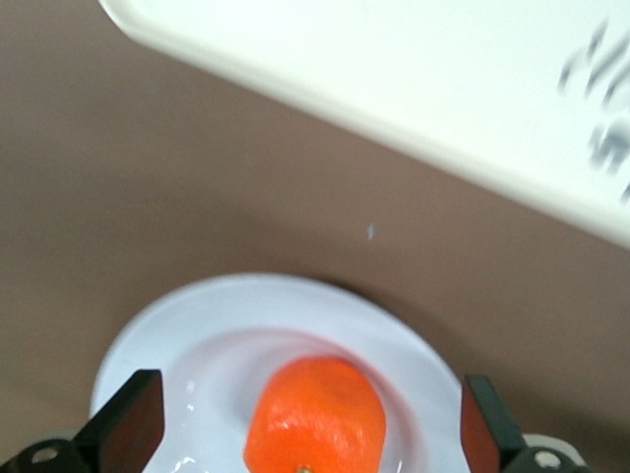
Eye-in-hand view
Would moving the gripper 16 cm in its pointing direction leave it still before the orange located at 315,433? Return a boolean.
False
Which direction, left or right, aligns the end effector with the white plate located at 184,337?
Left
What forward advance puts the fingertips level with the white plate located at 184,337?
11.2 cm
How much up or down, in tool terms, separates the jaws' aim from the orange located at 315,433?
Down 5.3 cm
